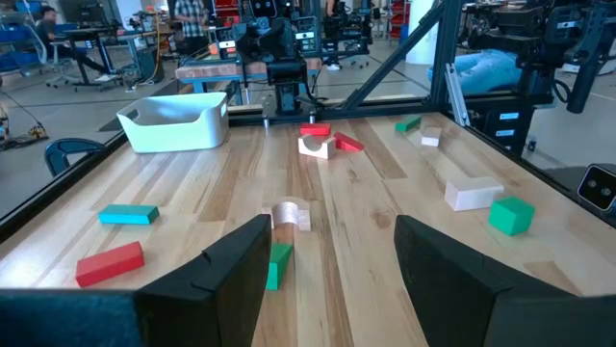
(1) vertically in the picture, does the red block located at column 101, row 266 go down or up to reach the wood block located at column 472, row 193?
Solution: up
(2) Which way, left or right, should the red block located at column 101, row 266 be dragged across the image to reach the green block located at column 512, row 211?
Solution: right
(3) Is the red block located at column 101, row 266 positioned on the right or on the left of the wood block located at column 472, row 193, as seen in the image?
Solution: left
(4) To get the green block located at column 512, row 211 to the red block located at column 101, row 266, which way does it have to go in the frame: down or up?
Solution: down
(5) Would 40 centimeters of travel straight ahead put the fingertips further forward than the wood block located at column 472, row 193? True or false?
Solution: true
